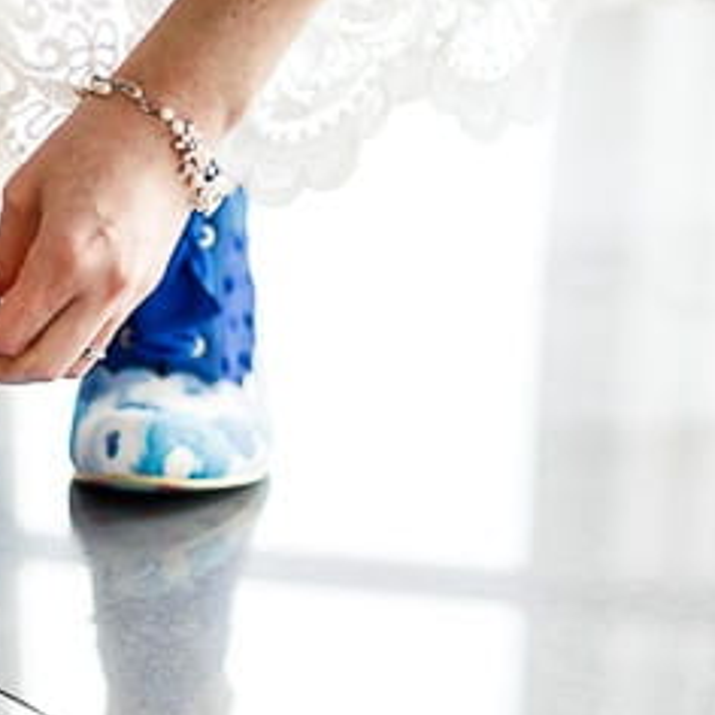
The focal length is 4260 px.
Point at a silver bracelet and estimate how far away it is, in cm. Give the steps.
Location: (177, 137)
Edge pixels: (104, 74), (225, 195)
Size in the image = √((225 - 104)² + (195 - 74)²) = 171 px
Physical size ≈ 6.8 cm
Distance = focal length × physical size / size in the image = 4260 × 6.8 / 171 = 169.4 cm
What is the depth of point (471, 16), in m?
1.872
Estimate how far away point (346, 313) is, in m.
2.276
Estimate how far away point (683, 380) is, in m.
2.173
